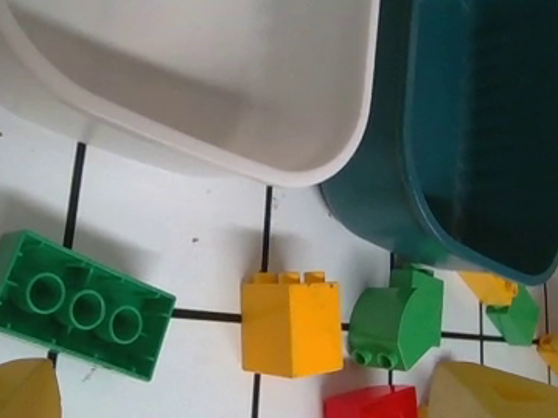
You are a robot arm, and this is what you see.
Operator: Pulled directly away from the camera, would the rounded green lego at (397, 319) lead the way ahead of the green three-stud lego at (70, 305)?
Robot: Yes
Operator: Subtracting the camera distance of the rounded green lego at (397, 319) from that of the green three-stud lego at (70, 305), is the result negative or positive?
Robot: Negative
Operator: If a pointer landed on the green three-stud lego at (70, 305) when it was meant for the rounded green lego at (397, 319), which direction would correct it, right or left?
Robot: Right
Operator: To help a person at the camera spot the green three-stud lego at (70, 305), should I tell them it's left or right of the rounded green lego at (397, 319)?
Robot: Left
